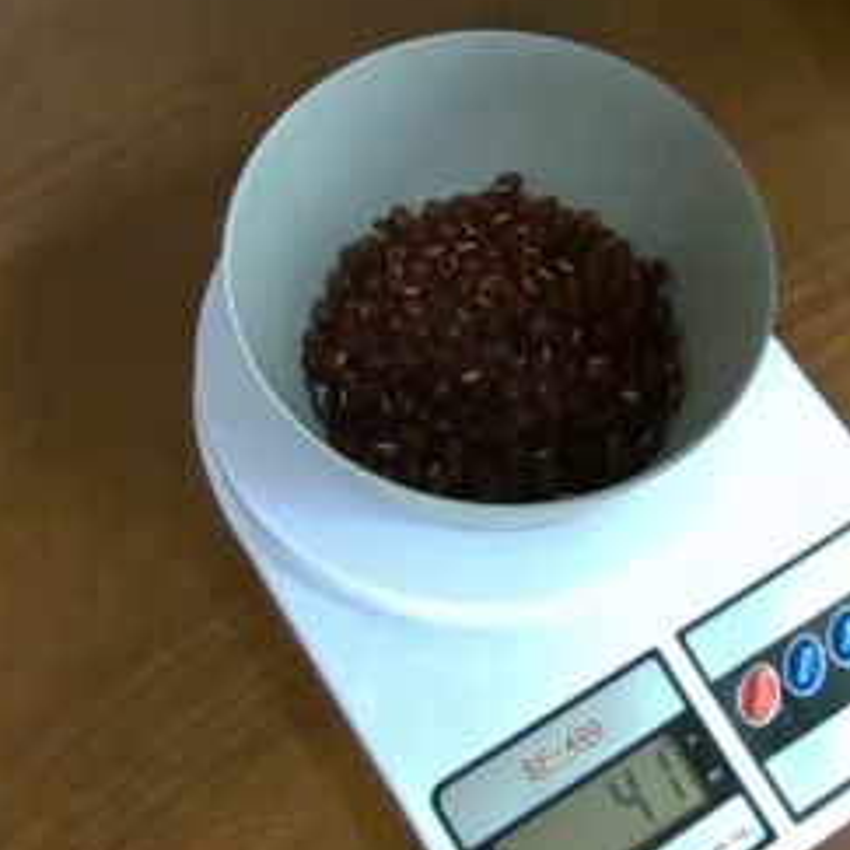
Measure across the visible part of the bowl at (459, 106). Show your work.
Real size: about 11.8 cm
Edges: (346, 67), (655, 478)
Apparent size = sqrt((655 - 346)^2 + (478 - 67)^2) = 514 px
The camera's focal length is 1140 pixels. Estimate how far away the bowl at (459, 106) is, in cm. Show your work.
Distance from the camera = focal length * real size / apparent size = 1140 * 11.8 / 514 = 26.2 cm
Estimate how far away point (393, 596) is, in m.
0.271
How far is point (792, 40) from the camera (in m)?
0.378
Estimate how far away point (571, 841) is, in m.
0.274
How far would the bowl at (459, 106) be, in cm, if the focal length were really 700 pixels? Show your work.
Distance from the camera = focal length * real size / apparent size = 700 * 11.8 / 514 = 16.1 cm
